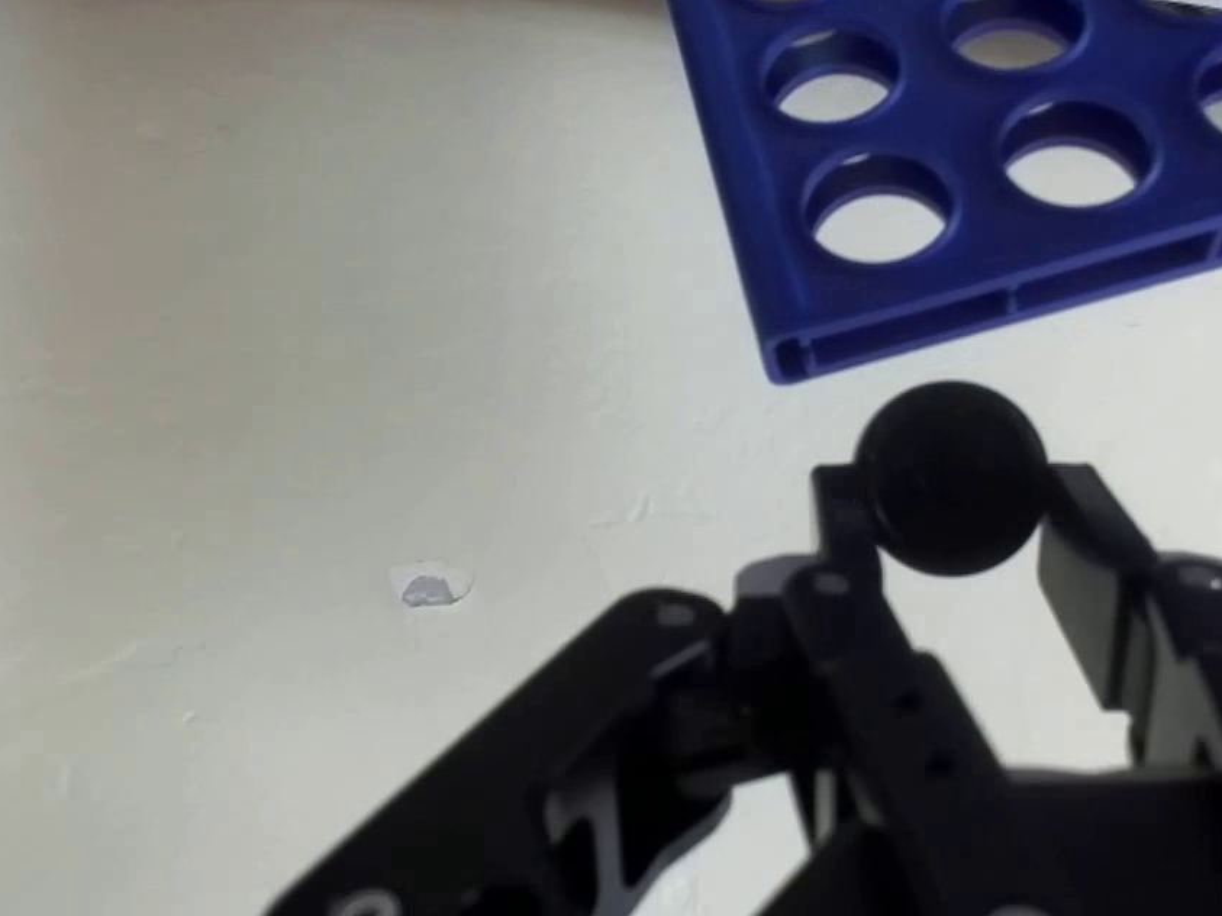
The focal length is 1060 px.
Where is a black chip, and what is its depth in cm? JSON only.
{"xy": [953, 471], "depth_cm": 16.5}
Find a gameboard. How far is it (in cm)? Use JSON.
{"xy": [1124, 57], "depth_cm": 18.9}
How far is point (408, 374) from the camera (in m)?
0.304
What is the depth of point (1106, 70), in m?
0.188
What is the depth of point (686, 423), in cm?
32.5
